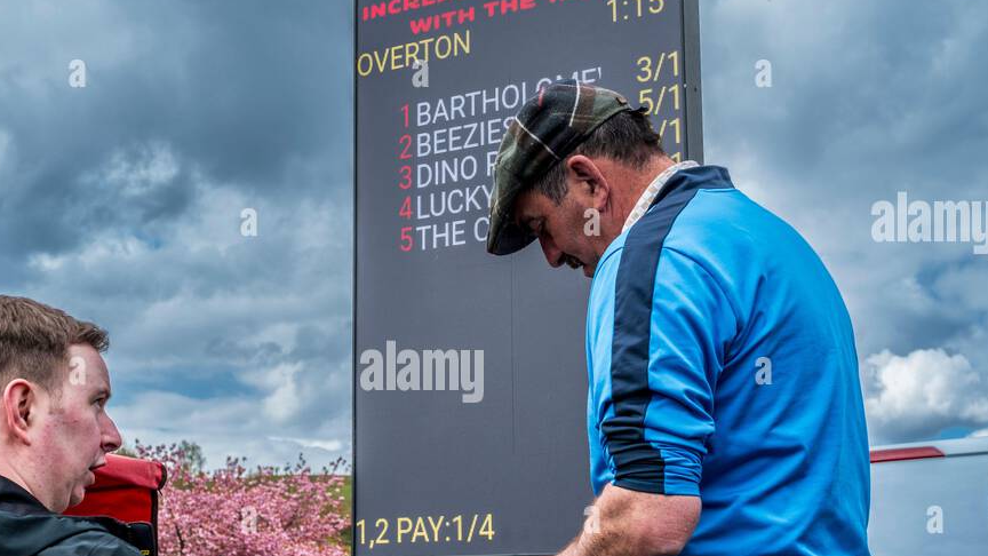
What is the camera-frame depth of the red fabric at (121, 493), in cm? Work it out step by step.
Opposite edges: (65, 512), (158, 512)
Actual size across the view ≈ 30.5 cm
Size in pixels = 158 - 65 = 93 px
Focal length ≈ 1250 px
Depth = focal length · actual size / size in pixels = 1250 · 30.5 / 93 = 409.9 cm
